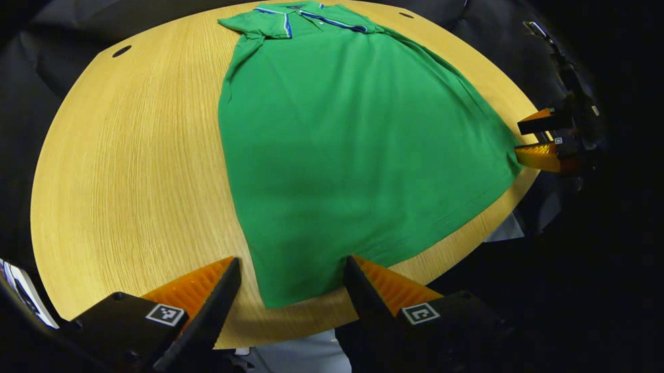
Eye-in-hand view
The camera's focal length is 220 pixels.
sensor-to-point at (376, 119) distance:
203 mm
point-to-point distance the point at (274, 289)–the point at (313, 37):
362 mm
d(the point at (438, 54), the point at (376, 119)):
287 mm
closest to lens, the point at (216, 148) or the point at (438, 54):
The point at (216, 148)
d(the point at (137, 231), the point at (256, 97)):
188 mm
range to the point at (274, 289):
138 mm
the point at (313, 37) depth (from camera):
253 mm
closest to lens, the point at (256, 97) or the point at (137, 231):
The point at (137, 231)
